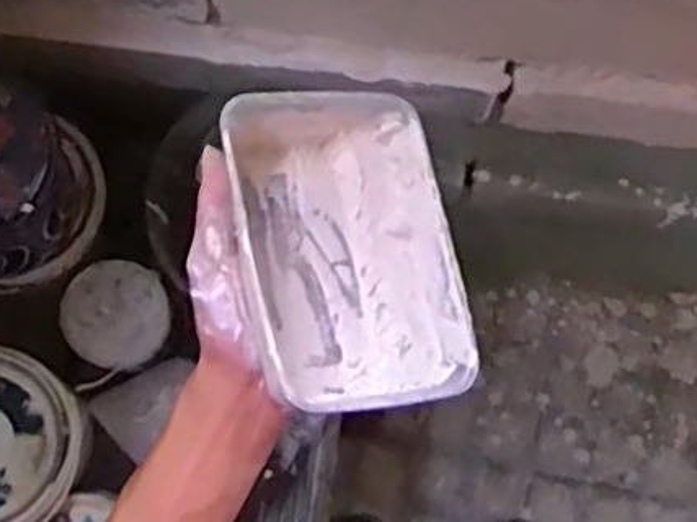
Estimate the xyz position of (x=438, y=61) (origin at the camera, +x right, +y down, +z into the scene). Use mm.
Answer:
(86, -191, 871)

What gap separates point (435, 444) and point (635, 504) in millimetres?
355

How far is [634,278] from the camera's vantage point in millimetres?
1676

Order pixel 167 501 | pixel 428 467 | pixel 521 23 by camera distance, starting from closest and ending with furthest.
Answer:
pixel 167 501 < pixel 521 23 < pixel 428 467

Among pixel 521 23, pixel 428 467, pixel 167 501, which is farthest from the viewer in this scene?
pixel 428 467

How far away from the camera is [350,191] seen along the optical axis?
1.694 ft

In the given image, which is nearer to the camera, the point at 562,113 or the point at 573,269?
the point at 562,113

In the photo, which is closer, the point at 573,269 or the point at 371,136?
the point at 371,136

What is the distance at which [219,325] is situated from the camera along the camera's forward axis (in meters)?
0.47

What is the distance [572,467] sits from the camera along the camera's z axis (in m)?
1.54

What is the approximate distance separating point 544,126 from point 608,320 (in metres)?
0.86

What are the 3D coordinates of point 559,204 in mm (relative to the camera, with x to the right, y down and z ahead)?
(271, -72, 1173)

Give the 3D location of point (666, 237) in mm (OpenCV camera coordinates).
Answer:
(572, -43, 1643)

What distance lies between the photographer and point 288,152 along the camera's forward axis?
20.35 inches

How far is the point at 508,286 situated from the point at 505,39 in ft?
2.81

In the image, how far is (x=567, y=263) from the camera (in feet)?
5.70

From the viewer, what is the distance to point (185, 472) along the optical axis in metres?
0.47

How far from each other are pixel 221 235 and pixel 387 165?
0.11m

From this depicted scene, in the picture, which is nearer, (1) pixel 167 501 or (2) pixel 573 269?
(1) pixel 167 501

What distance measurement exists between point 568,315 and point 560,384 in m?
0.12

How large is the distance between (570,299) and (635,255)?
16.6 cm

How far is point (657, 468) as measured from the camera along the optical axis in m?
1.57

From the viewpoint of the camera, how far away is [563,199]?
1156 mm
